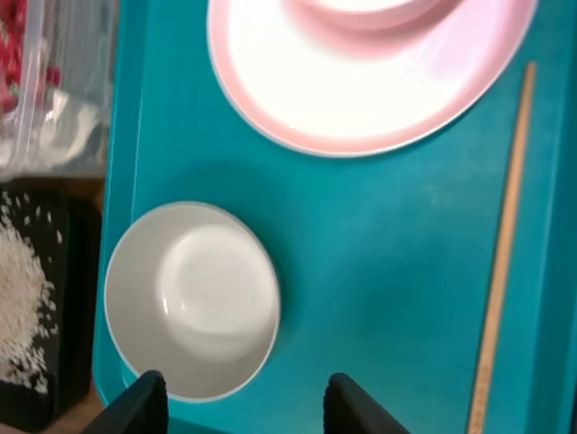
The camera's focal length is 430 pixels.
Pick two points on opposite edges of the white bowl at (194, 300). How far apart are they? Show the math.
True size: about 12.5 cm
Edge pixels: (192, 201), (192, 401)
Size in the image = 401 - 201 = 200 px
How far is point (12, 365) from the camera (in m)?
0.379
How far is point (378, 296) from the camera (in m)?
0.267
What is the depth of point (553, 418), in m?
0.225
